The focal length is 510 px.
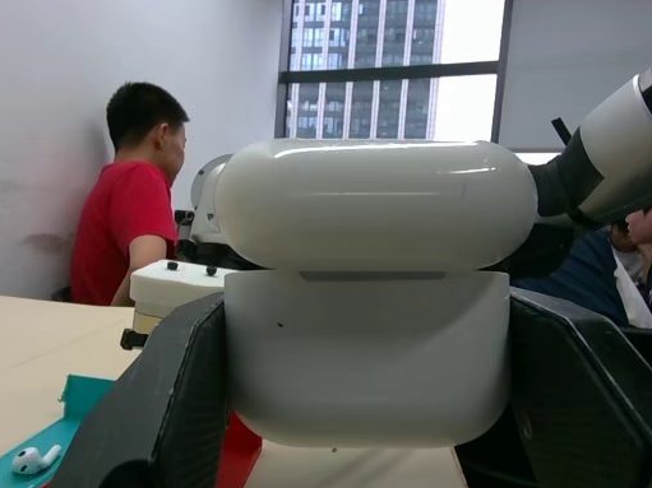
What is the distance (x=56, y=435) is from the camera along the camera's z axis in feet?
1.108

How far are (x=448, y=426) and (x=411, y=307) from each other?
0.021 meters

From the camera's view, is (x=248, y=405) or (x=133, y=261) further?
(x=133, y=261)

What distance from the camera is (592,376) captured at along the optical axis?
0.214 feet

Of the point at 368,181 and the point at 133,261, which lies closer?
the point at 368,181

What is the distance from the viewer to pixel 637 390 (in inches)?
2.45

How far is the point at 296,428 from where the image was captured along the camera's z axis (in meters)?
0.085

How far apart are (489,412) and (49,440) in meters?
0.347

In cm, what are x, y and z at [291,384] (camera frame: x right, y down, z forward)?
(-0.6, 2.4, 8.4)

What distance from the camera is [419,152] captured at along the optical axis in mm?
78

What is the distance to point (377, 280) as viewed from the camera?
85 millimetres

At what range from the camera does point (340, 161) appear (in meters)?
0.077

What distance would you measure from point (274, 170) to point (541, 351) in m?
0.050

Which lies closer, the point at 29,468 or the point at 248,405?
the point at 248,405

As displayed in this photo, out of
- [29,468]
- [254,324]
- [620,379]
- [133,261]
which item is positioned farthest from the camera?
[133,261]

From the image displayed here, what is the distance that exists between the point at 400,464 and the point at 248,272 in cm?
31.5

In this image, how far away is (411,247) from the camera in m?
0.077

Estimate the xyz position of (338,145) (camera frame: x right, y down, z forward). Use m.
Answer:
(0.002, -0.015, 0.079)

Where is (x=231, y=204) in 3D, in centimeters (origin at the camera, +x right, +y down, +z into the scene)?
(-1.5, -0.6, 7.8)

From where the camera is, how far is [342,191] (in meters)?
0.075

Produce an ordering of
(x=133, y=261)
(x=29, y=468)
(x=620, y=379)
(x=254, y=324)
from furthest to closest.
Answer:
(x=133, y=261) > (x=29, y=468) > (x=254, y=324) > (x=620, y=379)

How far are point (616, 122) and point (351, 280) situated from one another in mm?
277

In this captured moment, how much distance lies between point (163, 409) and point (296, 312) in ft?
0.100
